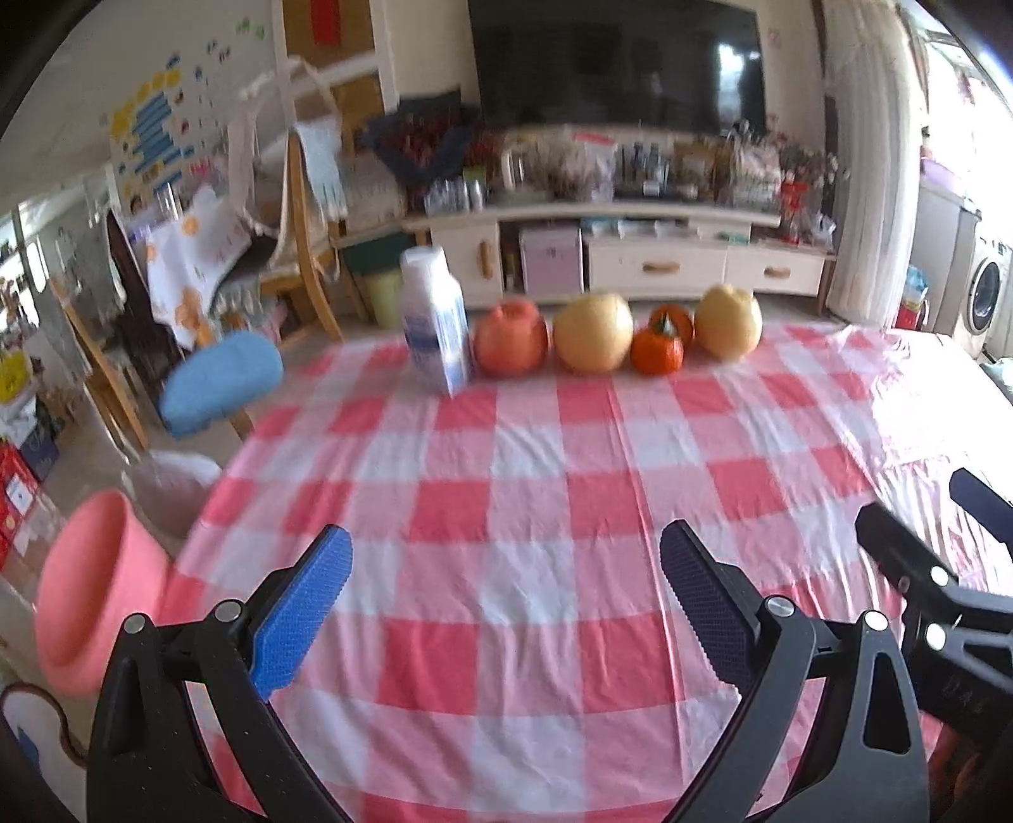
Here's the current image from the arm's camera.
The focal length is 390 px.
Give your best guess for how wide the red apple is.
The red apple: about 79 millimeters.
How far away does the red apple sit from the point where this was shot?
Maybe 368 millimeters.
